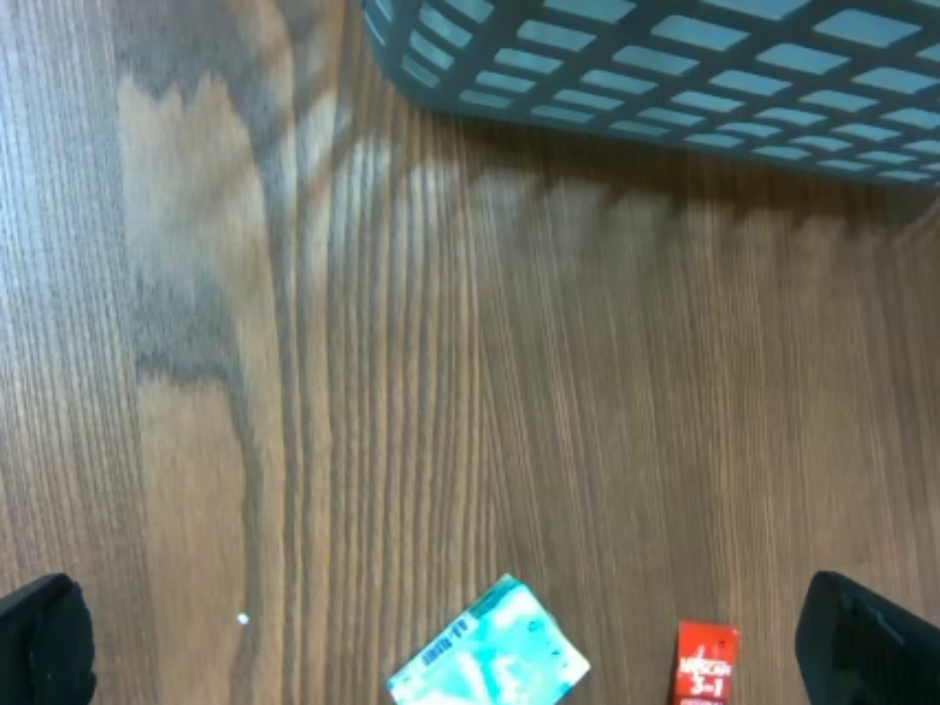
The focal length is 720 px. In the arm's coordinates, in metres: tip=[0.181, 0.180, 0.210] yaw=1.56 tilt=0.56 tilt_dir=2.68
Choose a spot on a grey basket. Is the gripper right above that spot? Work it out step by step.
Grey basket: at (930, 75)
Where the gripper would land: (304, 457)
Error right in the image ≈ 0.173 m
Error up in the image ≈ 0.128 m
Image right, in the arm's axes = (cos(yaw), sin(yaw)) = (cos(1.56), sin(1.56)) = (0.011, 1.000)
Image up, in the arm's axes = (-sin(yaw), cos(yaw)) = (-1.000, 0.011)
Move = error right · image right + error up · image up = 0.173 · (0.011, 1.000) + 0.128 · (-1.000, 0.011) = (-0.126, 0.174) m
Goal = tip + move = (0.181, 0.180) + (-0.126, 0.174) = (0.055, 0.354) m
Distance to move = √((-0.126)² + 0.174²) = 0.215 m
Lined up (within 0.02 m)? 0.215 ≥ 0.02, so no
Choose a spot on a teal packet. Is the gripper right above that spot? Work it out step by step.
Teal packet: at (495, 670)
Where the gripper would land: (304, 457)
Error right in the image ≈ 0.081 m
Error up in the image ≈ -0.090 m
Image right, in the arm's axes = (cos(yaw), sin(yaw)) = (cos(1.56), sin(1.56)) = (0.011, 1.000)
Image up, in the arm's axes = (-sin(yaw), cos(yaw)) = (-1.000, 0.011)
Move = error right · image right + error up · image up = 0.081 · (0.011, 1.000) + (-0.090) · (-1.000, 0.011) = (0.091, 0.080) m
Goal = tip + move = (0.181, 0.180) + (0.091, 0.080) = (0.272, 0.260) m
Distance to move = √(0.091² + 0.080²) = 0.121 m
Lined up (within 0.02 m)? 0.121 ≥ 0.02, so no
